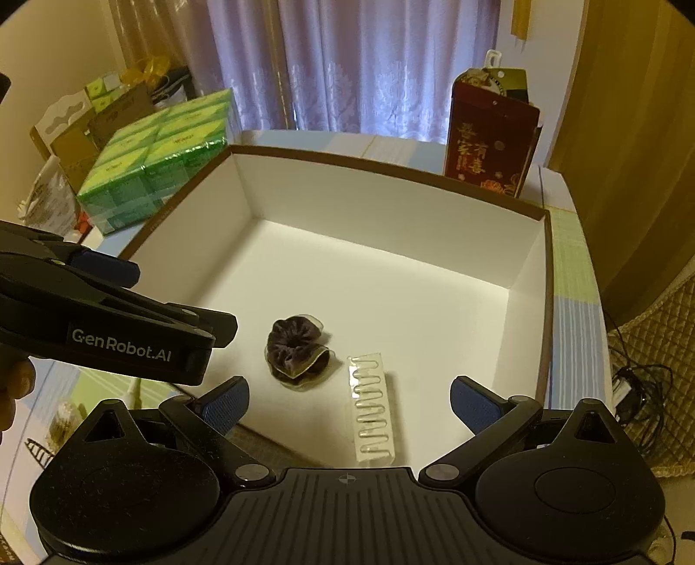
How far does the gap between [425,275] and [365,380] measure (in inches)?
6.08

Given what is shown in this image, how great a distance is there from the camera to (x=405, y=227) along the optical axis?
1.054 feet

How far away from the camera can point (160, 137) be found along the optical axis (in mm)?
409

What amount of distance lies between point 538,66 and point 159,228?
73.3cm

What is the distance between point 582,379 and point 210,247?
435mm

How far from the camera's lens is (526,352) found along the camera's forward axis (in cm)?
20.5

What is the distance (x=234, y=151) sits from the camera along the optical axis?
1.067 ft

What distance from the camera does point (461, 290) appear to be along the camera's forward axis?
330 millimetres

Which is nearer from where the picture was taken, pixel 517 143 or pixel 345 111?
pixel 517 143

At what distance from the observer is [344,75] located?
1140 millimetres

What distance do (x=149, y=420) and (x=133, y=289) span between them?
237mm

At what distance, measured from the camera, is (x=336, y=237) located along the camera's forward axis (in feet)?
1.247

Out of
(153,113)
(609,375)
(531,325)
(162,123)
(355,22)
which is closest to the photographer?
(531,325)

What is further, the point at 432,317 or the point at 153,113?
the point at 153,113

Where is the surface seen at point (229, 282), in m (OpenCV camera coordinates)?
(-0.135, -0.022, 0.357)

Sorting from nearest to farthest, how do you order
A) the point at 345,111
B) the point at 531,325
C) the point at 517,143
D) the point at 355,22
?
1. the point at 531,325
2. the point at 517,143
3. the point at 355,22
4. the point at 345,111

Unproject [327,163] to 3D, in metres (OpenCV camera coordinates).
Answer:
(-0.019, -0.134, 0.296)

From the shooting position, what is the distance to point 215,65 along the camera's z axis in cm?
112.4

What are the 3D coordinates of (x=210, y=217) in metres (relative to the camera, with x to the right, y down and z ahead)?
(-0.153, -0.094, 0.336)

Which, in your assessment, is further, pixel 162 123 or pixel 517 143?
pixel 162 123

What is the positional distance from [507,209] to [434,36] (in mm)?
1141

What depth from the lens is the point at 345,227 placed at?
361 millimetres

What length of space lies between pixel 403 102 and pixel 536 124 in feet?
3.740
